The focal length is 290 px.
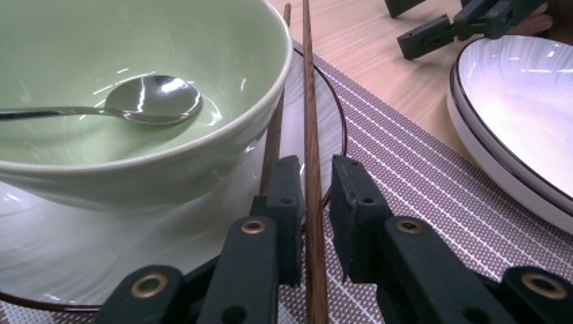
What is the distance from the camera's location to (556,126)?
220 millimetres

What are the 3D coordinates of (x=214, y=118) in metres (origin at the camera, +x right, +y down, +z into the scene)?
(-0.041, -0.025, 0.166)

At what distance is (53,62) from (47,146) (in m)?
0.039

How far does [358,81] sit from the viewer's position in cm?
23.1

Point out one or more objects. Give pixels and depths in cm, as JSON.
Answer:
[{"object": "metal spoon", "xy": [127, 103], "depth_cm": 14.6}]

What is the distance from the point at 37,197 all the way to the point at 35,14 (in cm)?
8.0

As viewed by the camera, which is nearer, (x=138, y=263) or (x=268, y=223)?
(x=268, y=223)

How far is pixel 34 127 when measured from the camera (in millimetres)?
123

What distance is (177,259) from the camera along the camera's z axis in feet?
0.425

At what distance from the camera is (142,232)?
0.439 ft

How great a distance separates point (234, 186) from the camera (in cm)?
15.5

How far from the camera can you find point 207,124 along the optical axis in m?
0.163

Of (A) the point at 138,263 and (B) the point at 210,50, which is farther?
(B) the point at 210,50

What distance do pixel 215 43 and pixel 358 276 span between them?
136 millimetres

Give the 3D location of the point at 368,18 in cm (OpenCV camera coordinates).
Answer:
(8.3, -14.6, 29.7)

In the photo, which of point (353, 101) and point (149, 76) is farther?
point (353, 101)

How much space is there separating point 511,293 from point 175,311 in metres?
0.063

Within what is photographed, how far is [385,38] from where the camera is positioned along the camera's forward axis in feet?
0.910
